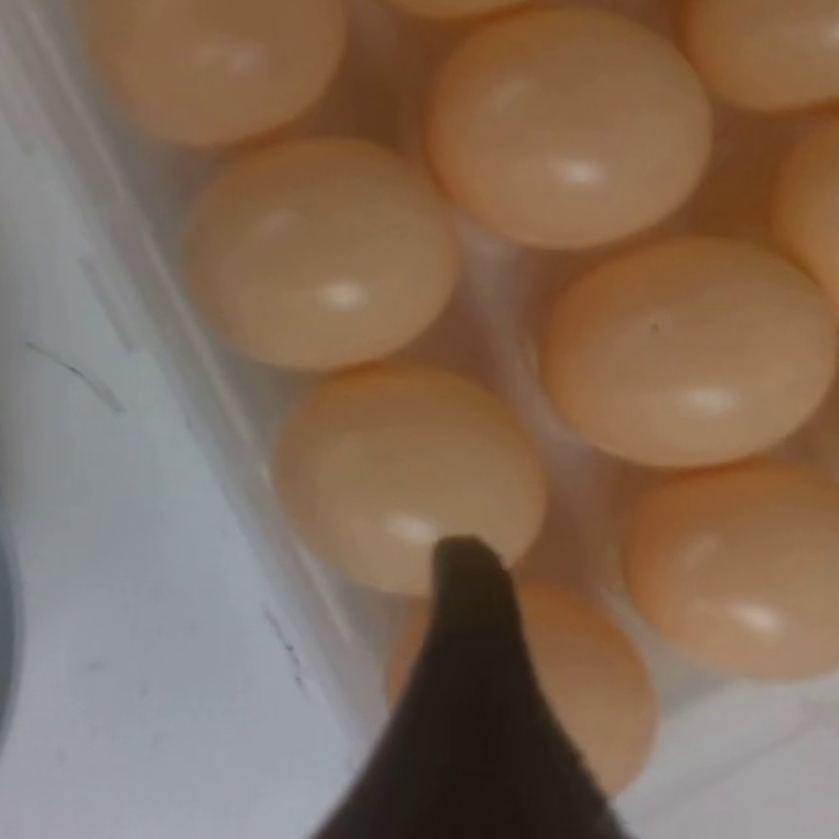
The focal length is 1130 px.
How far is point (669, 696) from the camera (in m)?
0.257
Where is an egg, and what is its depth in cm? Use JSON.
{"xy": [398, 456], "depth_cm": 20.8}
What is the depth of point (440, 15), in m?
0.214
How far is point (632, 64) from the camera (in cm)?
20.8
